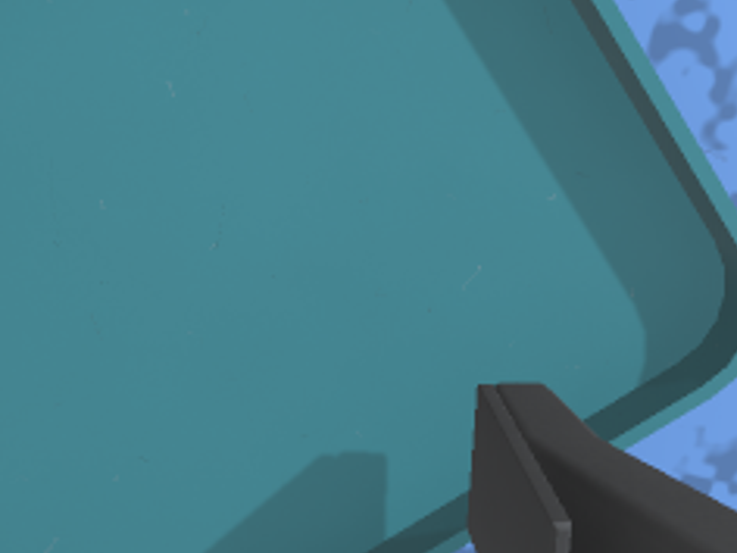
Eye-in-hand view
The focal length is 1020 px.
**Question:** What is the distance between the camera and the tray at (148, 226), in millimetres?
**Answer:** 136 millimetres

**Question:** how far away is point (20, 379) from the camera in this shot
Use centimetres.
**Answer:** 14.0 centimetres

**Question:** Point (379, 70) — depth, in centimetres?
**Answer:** 13.4 centimetres

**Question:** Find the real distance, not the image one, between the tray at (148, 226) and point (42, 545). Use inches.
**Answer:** 2.0 inches

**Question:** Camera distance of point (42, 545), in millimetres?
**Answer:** 146 millimetres

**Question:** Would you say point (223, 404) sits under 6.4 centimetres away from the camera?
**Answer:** No

